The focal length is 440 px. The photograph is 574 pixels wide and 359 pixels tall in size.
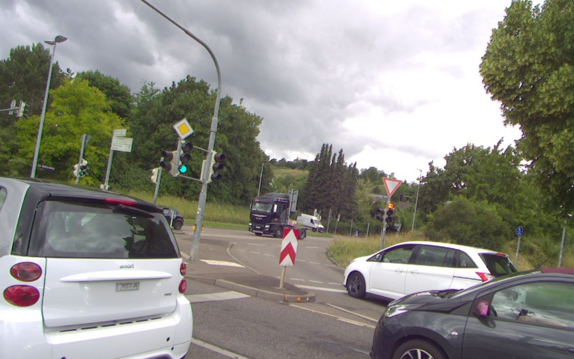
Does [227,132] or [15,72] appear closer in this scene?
[15,72]

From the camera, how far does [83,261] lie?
4486 millimetres

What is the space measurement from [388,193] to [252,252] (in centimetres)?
665

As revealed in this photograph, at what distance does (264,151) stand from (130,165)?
24.4 metres

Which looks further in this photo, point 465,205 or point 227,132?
point 227,132

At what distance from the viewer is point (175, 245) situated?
11.9 feet

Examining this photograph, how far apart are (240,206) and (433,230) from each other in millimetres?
40918

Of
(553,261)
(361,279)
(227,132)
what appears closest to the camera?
(361,279)

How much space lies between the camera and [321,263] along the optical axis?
2019 cm

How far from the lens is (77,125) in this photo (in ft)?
165

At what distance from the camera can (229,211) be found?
59.0 meters

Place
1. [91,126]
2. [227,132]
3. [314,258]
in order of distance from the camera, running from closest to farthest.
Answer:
[314,258] → [91,126] → [227,132]

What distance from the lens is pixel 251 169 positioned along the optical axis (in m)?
76.3

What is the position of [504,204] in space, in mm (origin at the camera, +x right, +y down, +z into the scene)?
(16412, 1804, 31955)

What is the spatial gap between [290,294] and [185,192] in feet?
166

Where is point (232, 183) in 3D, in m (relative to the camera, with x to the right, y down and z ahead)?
(-7.69, 0.61, 63.26)

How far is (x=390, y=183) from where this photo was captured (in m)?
17.7

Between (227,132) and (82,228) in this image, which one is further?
(227,132)

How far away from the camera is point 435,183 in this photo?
143 ft

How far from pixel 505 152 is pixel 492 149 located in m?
1.10

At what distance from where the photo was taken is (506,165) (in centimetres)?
3287

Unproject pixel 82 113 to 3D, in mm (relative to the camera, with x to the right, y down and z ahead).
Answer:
(-22226, -6806, 50148)

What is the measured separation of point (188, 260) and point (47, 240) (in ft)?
3.88
